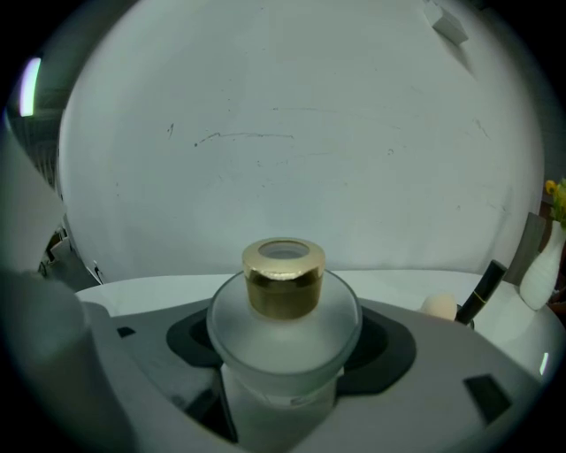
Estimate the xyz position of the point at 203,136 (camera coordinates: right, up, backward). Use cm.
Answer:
(-11.2, 12.7, -14.5)

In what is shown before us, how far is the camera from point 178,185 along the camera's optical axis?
0.571 ft

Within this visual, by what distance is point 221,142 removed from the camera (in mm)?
148

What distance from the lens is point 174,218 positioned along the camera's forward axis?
0.195 meters

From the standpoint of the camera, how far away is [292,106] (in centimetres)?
12.7

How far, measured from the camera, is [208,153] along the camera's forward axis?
154mm

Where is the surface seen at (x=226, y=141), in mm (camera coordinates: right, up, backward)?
(-75, 114, -147)

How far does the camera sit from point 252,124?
5.40 inches

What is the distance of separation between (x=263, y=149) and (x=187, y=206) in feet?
0.493

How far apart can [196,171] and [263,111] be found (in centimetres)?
12.3

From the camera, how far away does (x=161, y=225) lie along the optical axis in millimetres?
202

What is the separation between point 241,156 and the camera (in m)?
0.154

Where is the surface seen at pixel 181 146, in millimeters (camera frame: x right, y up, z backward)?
(-155, 124, -151)

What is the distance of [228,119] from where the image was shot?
136mm
